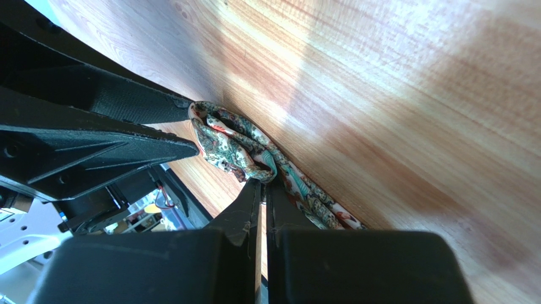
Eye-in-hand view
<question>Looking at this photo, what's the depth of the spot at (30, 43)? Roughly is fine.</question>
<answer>About 12 centimetres from the camera.</answer>
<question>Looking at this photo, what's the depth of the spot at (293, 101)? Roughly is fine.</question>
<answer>About 11 centimetres from the camera.</answer>
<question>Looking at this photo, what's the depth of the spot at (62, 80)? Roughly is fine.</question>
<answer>About 13 centimetres from the camera.</answer>
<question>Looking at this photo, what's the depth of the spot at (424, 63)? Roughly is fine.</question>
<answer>About 6 centimetres from the camera.</answer>
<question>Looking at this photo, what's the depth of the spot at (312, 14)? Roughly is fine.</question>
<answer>About 8 centimetres from the camera.</answer>
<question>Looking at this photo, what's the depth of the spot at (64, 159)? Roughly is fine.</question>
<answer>About 13 centimetres from the camera.</answer>
